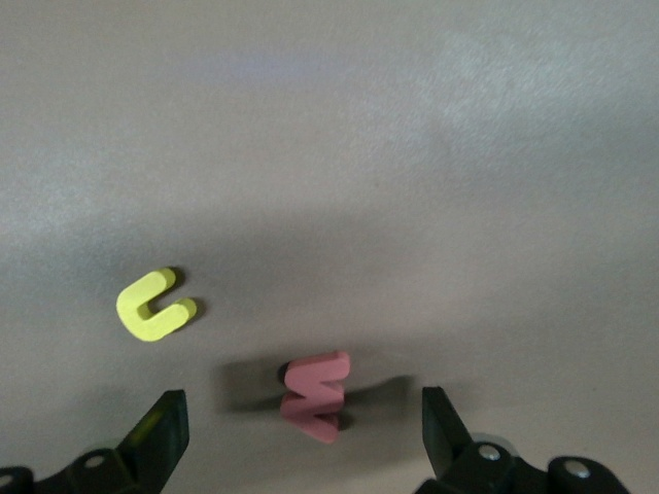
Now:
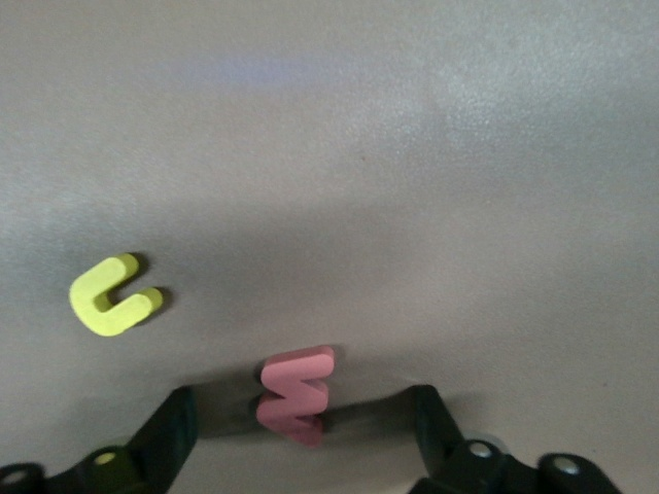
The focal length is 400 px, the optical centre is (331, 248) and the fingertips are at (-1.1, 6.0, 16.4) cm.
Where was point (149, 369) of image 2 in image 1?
[183, 371]
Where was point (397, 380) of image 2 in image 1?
[402, 366]
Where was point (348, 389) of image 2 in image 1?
[357, 376]
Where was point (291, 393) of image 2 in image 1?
[311, 393]
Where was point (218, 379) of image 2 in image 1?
[244, 379]
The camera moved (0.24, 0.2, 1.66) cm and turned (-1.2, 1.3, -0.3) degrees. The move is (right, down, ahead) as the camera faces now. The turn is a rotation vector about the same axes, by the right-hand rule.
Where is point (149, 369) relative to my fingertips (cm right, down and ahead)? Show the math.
Same point in image 1: (183, 371)
Lens distortion: small
With the camera's turn undone = (183, 371) rotated by (1.2, -1.3, 0.3) degrees = (173, 362)
Disparity in x = 173 - 149 = 24 px
Pixels from centre = 173 - 331 = -158 px
Depth = (focal length * move right - pixels from centre * move ahead) / disparity = (400 * 0.24 - (-158) * 1.66) / 24 = (96 - (-262.28)) / 24 = 358.28 / 24 = 14.9 cm
Right of the camera = (x - centre x) * depth / focal length = (149 - 331) * 14.9 / 400 = -6.8 cm
Down from the camera = (y - centre y) * depth / focal length = (369 - 248) * 14.9 / 400 = 4.5 cm
From the fingertips = (right, down, depth) - fingertips = (-6.8, 4.5, 14.9) - (-1.1, 6.0, 16.4) = (-5.7, -1.5, -1.5) cm
Is that point where the fingertips would close? no
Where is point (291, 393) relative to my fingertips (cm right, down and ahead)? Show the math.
Same point in image 1: (311, 393)
Lens distortion: small
With the camera's turn undone = (311, 393) rotated by (1.2, -1.3, 0.3) degrees = (301, 384)
Disparity in x = 301 - 291 = 10 px
Pixels from centre = 301 - 331 = -30 px
Depth = (focal length * move right - pixels from centre * move ahead) / disparity = (400 * 0.24 - (-30) * 1.66) / 10 = (96 - (-49.8)) / 10 = 145.8 / 10 = 14.6 cm
Right of the camera = (x - centre x) * depth / focal length = (291 - 331) * 14.6 / 400 = -1.5 cm
Down from the camera = (y - centre y) * depth / focal length = (393 - 248) * 14.6 / 400 = 5.3 cm
From the fingertips = (right, down, depth) - fingertips = (-1.5, 5.3, 14.6) - (-1.1, 6.0, 16.4) = (-0.4, -0.7, -1.8) cm
Is that point where the fingertips would close? yes
